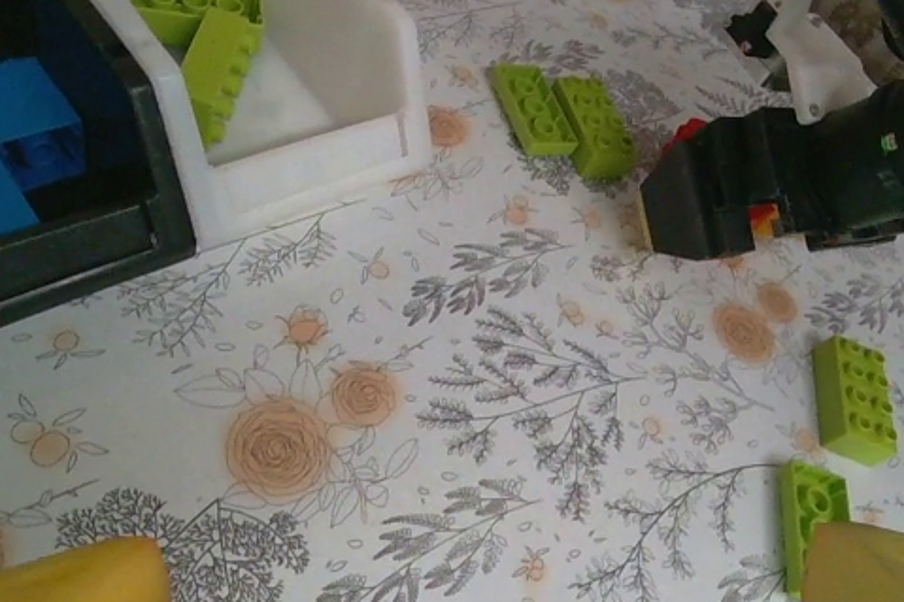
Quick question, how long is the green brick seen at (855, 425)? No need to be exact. I make the green brick seen at (855, 425) about 7 centimetres.
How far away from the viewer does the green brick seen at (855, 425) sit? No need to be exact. 37 centimetres from the camera.
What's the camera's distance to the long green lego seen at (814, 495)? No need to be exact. Depth: 35 centimetres.
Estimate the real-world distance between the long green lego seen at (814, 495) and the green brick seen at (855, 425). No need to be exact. The distance is about 5 centimetres.
